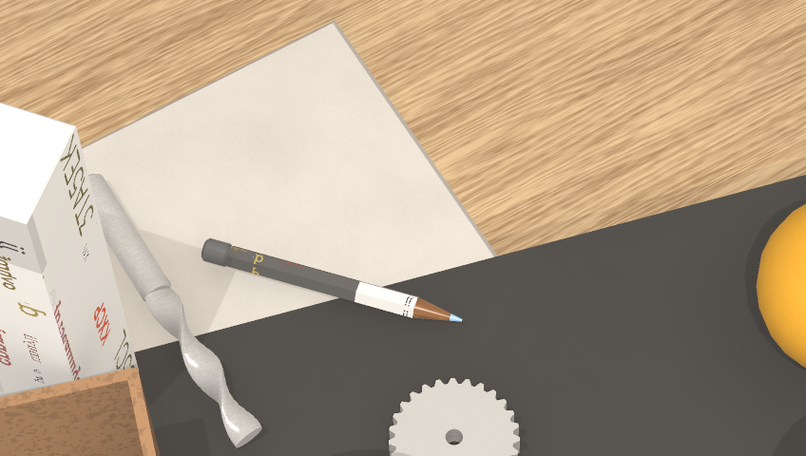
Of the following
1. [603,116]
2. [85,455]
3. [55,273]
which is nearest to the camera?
[55,273]

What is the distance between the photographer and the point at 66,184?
86.8cm

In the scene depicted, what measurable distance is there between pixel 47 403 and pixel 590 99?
117.6 cm

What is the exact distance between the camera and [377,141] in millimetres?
1059

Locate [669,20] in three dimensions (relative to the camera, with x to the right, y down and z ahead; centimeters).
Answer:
(20.3, -15.8, 209.7)

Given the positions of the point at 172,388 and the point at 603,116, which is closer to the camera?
the point at 172,388

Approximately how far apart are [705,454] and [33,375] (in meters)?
0.242

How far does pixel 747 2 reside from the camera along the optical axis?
6.901 feet

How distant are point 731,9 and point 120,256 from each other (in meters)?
1.145

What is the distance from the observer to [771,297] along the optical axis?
974 mm

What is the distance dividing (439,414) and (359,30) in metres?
1.133

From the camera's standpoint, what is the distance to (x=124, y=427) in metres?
0.958

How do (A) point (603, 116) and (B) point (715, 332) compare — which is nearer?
(B) point (715, 332)

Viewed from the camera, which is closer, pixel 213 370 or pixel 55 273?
pixel 55 273

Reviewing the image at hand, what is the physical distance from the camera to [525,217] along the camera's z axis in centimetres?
201.8

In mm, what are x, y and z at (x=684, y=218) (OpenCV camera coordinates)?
(106, -3, 1038)

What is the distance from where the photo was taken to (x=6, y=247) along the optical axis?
86.4 cm

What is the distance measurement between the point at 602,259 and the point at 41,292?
241 millimetres

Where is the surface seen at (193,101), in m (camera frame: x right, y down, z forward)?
(-0.081, -0.049, 1.070)

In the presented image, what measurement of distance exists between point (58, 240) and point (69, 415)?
88 millimetres

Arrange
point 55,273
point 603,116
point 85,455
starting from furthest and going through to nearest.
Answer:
point 603,116 → point 85,455 → point 55,273

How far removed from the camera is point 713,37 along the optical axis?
2.089 meters

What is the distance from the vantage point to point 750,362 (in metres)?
1.008
